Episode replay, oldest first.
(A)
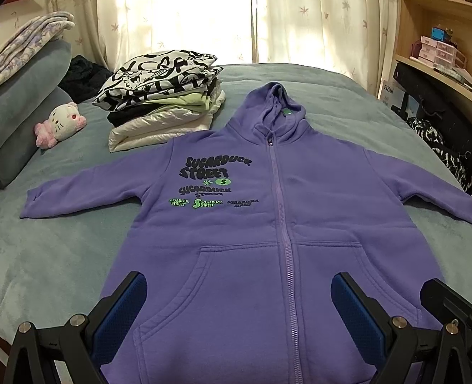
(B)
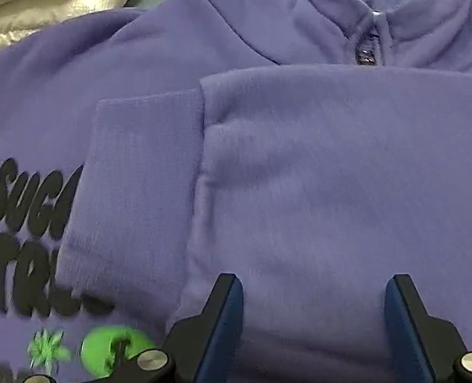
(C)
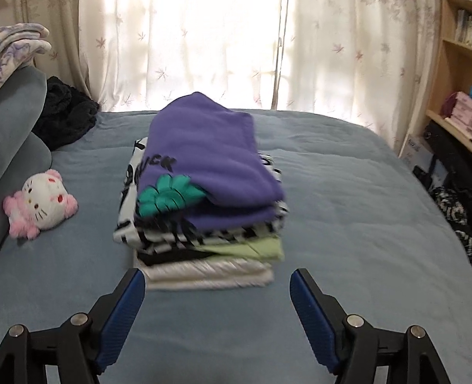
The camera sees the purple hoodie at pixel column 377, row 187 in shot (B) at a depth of 6 inches.
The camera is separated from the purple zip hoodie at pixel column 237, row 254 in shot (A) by 11 inches.
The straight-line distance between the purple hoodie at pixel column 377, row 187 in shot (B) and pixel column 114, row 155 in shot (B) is 4 inches.
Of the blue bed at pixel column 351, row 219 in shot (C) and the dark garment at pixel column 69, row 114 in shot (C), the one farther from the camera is the dark garment.
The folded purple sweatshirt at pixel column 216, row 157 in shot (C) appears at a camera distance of 12 inches.
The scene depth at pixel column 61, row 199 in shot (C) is 20 inches.
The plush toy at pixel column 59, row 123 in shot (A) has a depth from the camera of 23 inches.
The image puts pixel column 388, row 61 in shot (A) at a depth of 38 inches.
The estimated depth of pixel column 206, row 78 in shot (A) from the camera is 19 inches.
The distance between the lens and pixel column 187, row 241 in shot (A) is 12 inches.
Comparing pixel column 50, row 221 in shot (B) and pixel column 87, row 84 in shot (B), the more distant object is pixel column 87, row 84 in shot (B).
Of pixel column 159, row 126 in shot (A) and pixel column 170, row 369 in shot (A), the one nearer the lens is pixel column 170, row 369 in shot (A).
